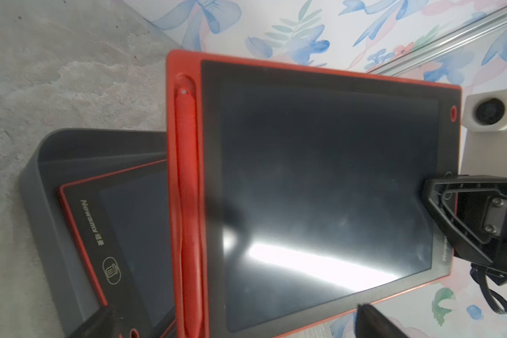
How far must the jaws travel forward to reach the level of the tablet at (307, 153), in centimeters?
6.8 centimeters.
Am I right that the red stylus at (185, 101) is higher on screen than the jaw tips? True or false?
True.
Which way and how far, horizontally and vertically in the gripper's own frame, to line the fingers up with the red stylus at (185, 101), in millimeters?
Left: 24 millimeters, up: 64 millimeters.
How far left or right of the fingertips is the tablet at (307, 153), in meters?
Right: 0.038 meters.
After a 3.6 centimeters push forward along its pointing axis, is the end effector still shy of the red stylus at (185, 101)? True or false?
True.
